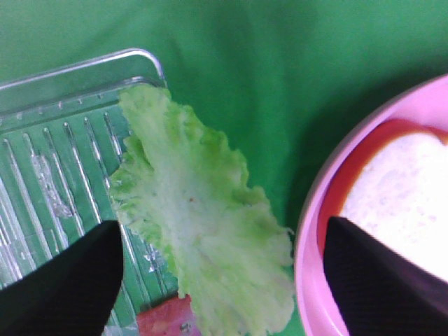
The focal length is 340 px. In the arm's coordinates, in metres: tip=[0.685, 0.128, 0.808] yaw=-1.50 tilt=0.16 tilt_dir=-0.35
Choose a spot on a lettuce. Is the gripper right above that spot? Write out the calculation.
Lettuce: at (180, 192)
Where the gripper would land: (220, 234)
Error right in the picture ≈ -0.015 m
Error up in the picture ≈ 0.010 m
Picture right, in the arm's axes = (cos(yaw), sin(yaw)) = (cos(-1.50), sin(-1.50)) = (0.071, -0.997)
Picture up, in the arm's axes = (-sin(yaw), cos(yaw)) = (0.997, 0.071)
Move = error right × picture right + error up × picture up = -0.015 × (0.071, -0.997) + 0.010 × (0.997, 0.071) = (0.009, 0.016) m
Target = tip + move = (0.685, 0.128) + (0.009, 0.016) = (0.694, 0.144) m
Length of the move = √(0.009² + 0.016²) = 0.018 m
Lined up (within 0.02 m)? 0.018 < 0.02, so yes
